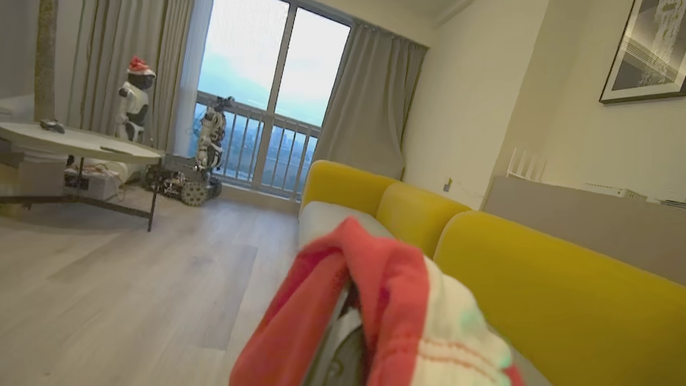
how far away is point 213,138 from the camera in this shot
(in feet) Digits only. 10.5
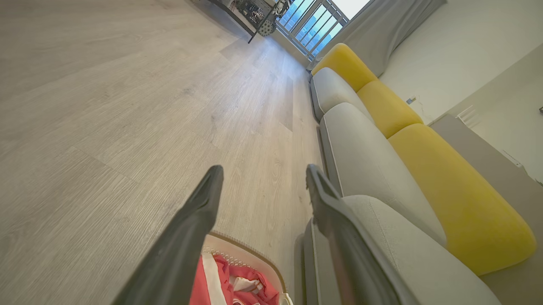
how far away is point 384,87 from the camera in this shot
(in feet) Digits only. 8.1
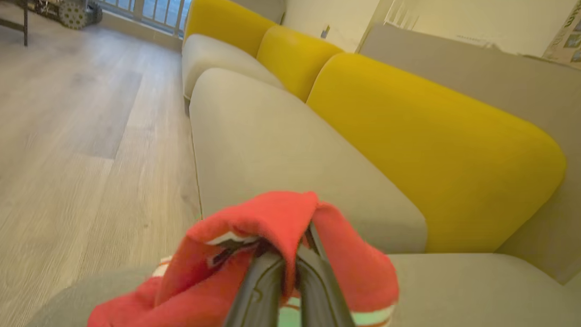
how far away is point 135,188 from the camera in this shot
(in feet) Digits only. 2.9
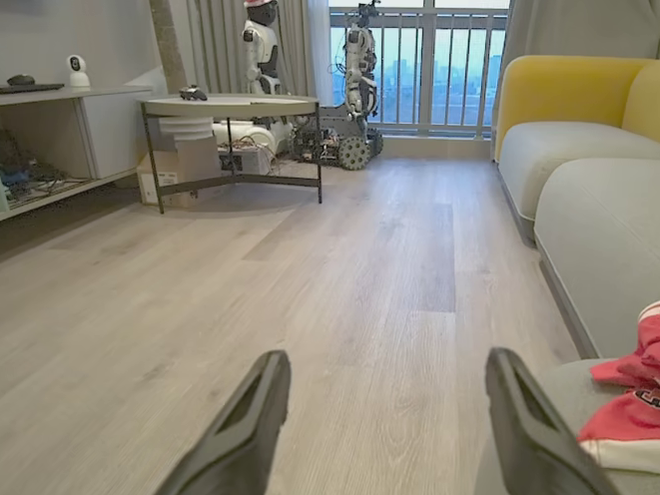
how far away is point 417,379 from the camera in this shot
(in feet) Digits only. 3.4
